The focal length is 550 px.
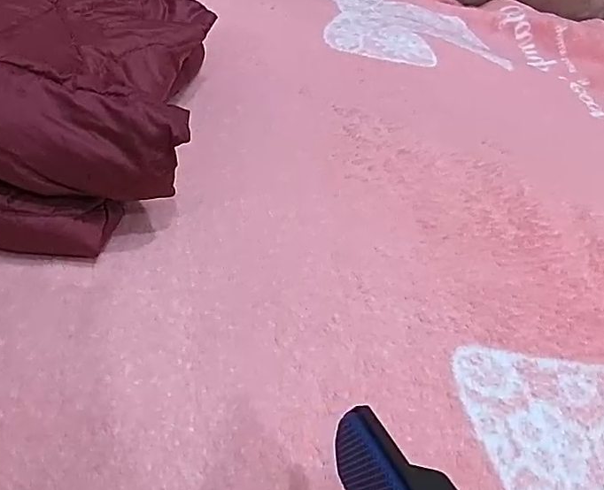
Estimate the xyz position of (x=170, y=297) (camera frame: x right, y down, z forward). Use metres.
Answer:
(-0.053, 0.021, 0.217)

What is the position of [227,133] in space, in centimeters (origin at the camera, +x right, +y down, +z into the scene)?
(-4.3, -6.6, 32.2)

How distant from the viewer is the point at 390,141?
37.4 centimetres

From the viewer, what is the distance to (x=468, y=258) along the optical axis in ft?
0.963

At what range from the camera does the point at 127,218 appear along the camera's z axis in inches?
9.66

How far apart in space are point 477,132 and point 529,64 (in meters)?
0.287

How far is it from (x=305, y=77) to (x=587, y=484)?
347mm

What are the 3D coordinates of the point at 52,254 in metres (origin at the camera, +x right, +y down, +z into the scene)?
(-0.106, 0.004, 0.218)

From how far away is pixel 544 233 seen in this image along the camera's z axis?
1.115ft

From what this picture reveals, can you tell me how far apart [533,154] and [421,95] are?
10.7 centimetres

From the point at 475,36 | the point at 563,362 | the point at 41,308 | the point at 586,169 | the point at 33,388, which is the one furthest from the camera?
the point at 475,36

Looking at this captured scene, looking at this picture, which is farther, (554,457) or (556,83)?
(556,83)

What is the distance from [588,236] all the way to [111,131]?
32.2 centimetres

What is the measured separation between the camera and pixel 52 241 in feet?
0.696

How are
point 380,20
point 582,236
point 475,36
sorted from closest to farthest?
point 582,236 < point 380,20 < point 475,36

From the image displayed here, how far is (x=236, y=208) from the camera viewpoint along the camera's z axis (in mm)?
268

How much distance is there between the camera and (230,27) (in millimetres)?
468

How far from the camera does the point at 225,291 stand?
0.225 meters

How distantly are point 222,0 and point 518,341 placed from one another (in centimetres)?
42.7

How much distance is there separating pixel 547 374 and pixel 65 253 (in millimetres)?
231

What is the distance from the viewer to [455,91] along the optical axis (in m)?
0.476

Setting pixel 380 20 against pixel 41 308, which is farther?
pixel 380 20

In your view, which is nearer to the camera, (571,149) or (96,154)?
(96,154)
